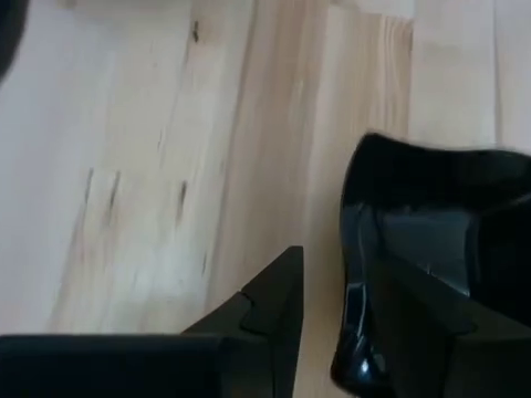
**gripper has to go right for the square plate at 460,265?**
yes

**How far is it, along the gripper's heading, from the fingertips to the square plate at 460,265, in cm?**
2.9

